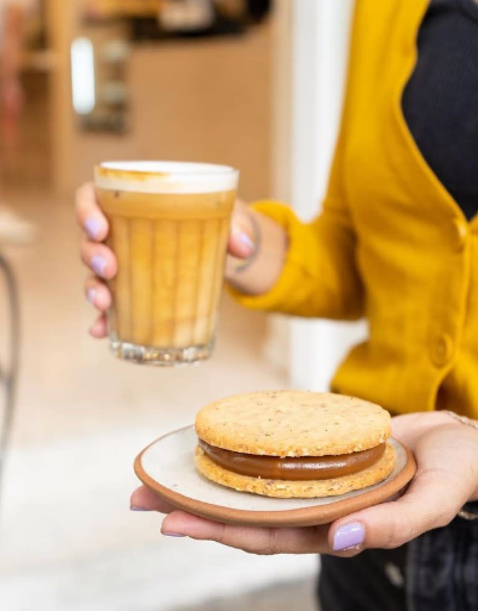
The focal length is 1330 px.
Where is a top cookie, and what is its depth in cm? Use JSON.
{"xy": [292, 424], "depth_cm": 66.5}
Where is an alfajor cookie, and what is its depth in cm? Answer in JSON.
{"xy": [294, 442], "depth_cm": 64.3}
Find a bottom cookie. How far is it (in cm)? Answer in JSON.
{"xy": [296, 486], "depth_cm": 63.9}
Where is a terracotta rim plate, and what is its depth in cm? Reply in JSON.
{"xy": [251, 508], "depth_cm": 62.4}
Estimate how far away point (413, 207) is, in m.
0.818
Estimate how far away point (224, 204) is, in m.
0.828
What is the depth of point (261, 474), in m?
0.649
